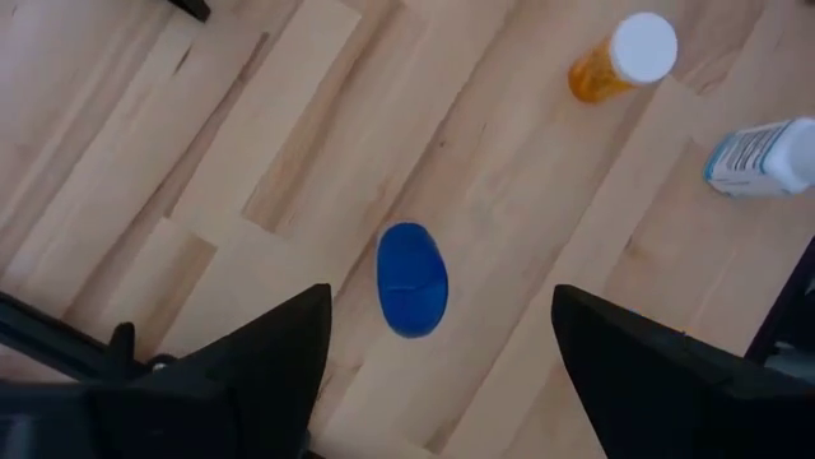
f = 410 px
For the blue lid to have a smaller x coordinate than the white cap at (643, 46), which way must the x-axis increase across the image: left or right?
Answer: right
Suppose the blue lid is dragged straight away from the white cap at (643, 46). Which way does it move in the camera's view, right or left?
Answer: left
